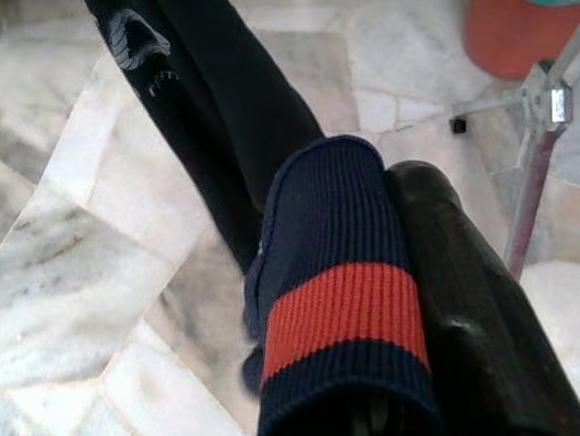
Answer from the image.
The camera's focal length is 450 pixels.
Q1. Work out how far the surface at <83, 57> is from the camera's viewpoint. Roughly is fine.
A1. Approximately 1.00 m

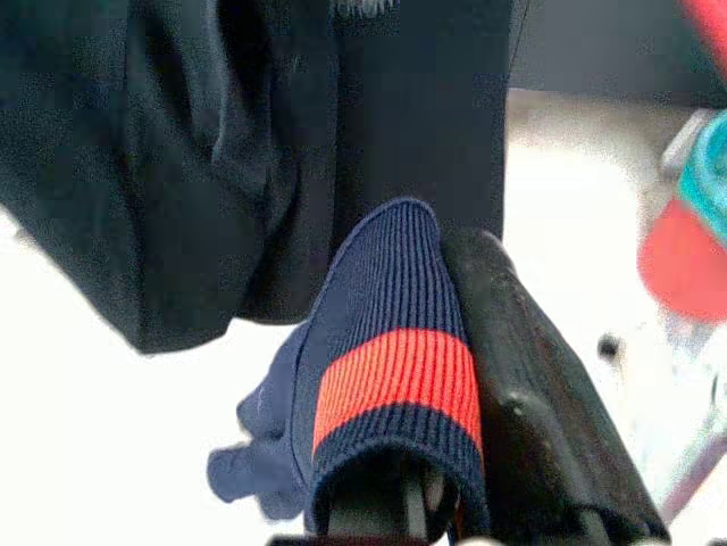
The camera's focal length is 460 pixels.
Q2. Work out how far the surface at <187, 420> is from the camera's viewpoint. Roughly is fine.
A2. Approximately 0.75 m

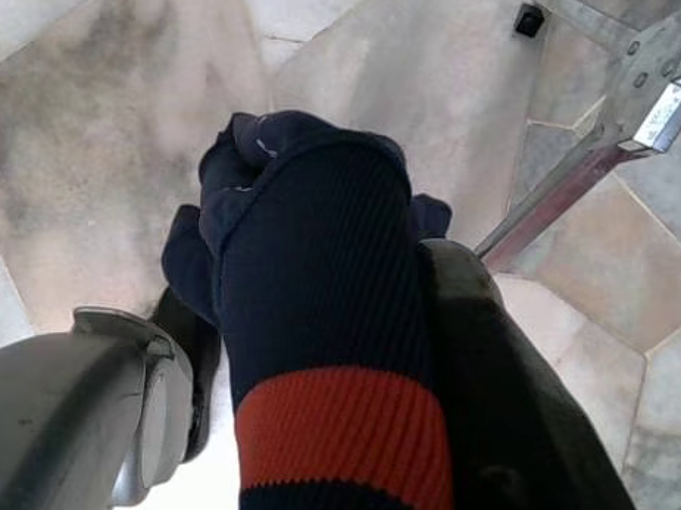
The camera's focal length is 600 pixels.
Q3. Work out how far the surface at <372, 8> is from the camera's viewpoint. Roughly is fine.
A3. Approximately 0.65 m

